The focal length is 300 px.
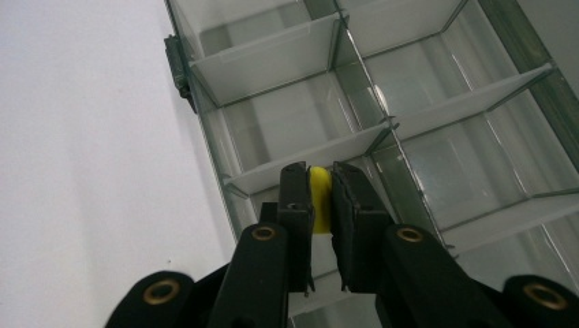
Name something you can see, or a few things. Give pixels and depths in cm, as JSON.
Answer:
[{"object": "box", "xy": [307, 123], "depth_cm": 14.9}]

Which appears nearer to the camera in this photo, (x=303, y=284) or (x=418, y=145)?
(x=303, y=284)

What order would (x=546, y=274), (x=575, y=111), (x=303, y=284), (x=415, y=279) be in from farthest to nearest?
1. (x=546, y=274)
2. (x=575, y=111)
3. (x=303, y=284)
4. (x=415, y=279)

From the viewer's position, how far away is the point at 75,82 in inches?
6.29

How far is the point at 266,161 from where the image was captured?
146 millimetres

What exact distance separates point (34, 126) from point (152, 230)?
8.7 centimetres

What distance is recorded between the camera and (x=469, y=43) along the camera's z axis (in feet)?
0.50

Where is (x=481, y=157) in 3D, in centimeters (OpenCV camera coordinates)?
(9.3, -0.3, 14.2)

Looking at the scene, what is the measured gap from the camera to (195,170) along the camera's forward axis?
0.15 m

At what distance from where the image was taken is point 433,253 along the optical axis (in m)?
0.06

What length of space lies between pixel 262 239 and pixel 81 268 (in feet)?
0.40

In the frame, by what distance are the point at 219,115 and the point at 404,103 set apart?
3.71 inches

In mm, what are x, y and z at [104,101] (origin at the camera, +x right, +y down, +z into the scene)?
(-98, -34, 157)

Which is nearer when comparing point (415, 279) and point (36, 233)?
point (415, 279)

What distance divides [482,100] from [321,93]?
7.0 centimetres

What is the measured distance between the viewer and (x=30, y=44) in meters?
0.17

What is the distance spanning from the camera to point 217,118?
15.2 cm

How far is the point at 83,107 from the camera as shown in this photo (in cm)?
15.7
